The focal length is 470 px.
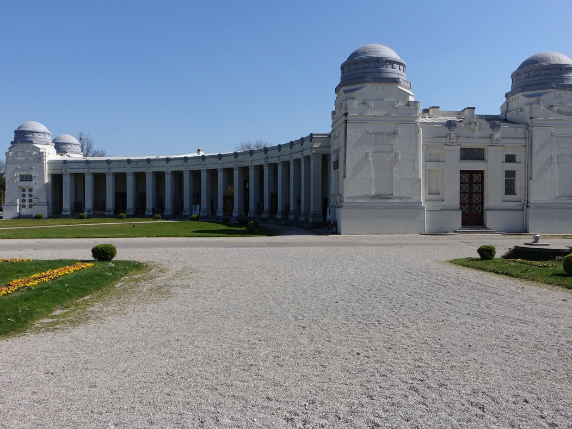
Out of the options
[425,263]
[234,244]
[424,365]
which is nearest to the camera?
[424,365]

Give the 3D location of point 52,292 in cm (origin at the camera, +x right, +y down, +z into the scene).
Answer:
(-539, 179, 1097)

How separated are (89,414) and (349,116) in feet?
96.7

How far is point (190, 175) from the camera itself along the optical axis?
5748 centimetres

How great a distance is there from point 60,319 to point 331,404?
6.35m

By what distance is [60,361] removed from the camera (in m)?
6.68

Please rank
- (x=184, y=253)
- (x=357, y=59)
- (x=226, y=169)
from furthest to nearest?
(x=226, y=169)
(x=357, y=59)
(x=184, y=253)

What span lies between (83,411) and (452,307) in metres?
7.38

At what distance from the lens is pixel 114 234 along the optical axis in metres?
30.1

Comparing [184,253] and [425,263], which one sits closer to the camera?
[425,263]

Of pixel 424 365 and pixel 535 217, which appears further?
pixel 535 217

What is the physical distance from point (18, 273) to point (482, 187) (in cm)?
3108

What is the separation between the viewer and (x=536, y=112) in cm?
3410

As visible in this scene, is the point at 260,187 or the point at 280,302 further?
the point at 260,187

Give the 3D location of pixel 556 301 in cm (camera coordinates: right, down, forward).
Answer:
(603, 195, 1033)

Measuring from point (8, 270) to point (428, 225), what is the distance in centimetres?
2683

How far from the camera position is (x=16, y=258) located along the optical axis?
17903 mm

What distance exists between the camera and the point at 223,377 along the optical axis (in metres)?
5.96

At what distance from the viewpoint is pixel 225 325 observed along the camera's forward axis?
859 cm

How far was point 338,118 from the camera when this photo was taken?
34523mm

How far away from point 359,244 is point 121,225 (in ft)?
80.7

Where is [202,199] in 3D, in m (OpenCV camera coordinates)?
(-9.96, -1.79, 55.95)

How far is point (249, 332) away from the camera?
317 inches
